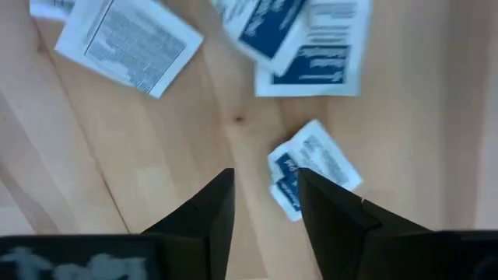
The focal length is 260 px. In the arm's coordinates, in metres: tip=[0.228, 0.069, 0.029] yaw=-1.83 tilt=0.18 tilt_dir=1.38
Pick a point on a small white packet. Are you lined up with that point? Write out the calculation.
Small white packet: at (312, 152)
Where the gripper would land: (279, 146)
Gap right in the image ≈ 0.018 m
Gap up in the image ≈ -0.002 m
Image right, in the arm's axes = (cos(yaw), sin(yaw)) = (cos(-1.83), sin(-1.83)) = (-0.256, -0.967)
Image up, in the arm's axes = (-sin(yaw), cos(yaw)) = (0.967, -0.256)
Move = gap right · image right + gap up · image up = 0.018 · (-0.256, -0.967) + (-0.002) · (0.967, -0.256) = (-0.007, -0.017) m
Goal = tip + move = (0.228, 0.069) + (-0.007, -0.017) = (0.221, 0.052) m
Length of the move = √((-0.007)² + (-0.017)²) = 0.018 m
Lined up (within 0.02 m)? 0.018 < 0.02, so yes
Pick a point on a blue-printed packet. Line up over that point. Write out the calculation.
Blue-printed packet: at (265, 26)
Where the gripper would land: (279, 146)
Gap right in the image ≈ -0.009 m
Gap up in the image ≈ 0.063 m
Image right, in the arm's axes = (cos(yaw), sin(yaw)) = (cos(-1.83), sin(-1.83)) = (-0.256, -0.967)
Image up, in the arm's axes = (-sin(yaw), cos(yaw)) = (0.967, -0.256)
Move = gap right · image right + gap up · image up = -0.009 · (-0.256, -0.967) + 0.063 · (0.967, -0.256) = (0.063, -0.007) m
Goal = tip + move = (0.228, 0.069) + (0.063, -0.007) = (0.291, 0.062) m
Length of the move = √(0.063² + (-0.007)²) = 0.063 m
Lined up before moving (within 0.02 m)? 0.063 ≥ 0.02, so no
